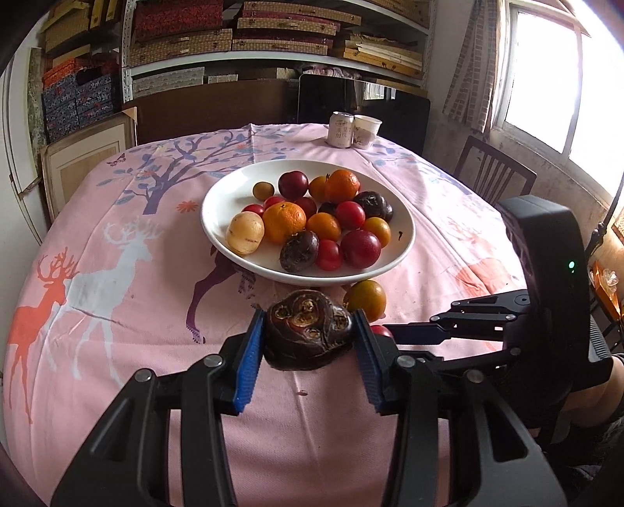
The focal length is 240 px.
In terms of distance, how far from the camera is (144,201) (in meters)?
0.31

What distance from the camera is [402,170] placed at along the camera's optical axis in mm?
491

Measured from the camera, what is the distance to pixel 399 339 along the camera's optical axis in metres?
0.18

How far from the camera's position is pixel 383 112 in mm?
1248

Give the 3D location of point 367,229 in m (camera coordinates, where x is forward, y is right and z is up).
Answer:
(0.250, 0.063, 0.029)

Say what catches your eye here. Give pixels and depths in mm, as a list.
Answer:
- dark brown wrinkled fruit (309,335): 100 mm
- can (340,130): 541 mm
- wooden chair (493,175): 740 mm
- paper cup (366,130): 544 mm

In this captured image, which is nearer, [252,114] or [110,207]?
[110,207]

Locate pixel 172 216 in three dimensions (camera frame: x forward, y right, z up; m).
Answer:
(0.289, -0.187, 0.056)

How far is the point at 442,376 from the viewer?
0.235ft

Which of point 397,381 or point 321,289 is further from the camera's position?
point 321,289

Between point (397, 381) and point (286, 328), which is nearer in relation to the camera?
point (397, 381)

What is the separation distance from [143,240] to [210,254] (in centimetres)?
10.2

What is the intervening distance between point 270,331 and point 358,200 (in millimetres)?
211

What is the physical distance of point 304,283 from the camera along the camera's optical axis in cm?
19.6

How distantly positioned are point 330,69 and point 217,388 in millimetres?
1572

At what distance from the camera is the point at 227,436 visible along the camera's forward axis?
120 millimetres

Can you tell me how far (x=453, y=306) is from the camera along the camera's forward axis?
0.567ft

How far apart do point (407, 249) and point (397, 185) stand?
0.819 ft
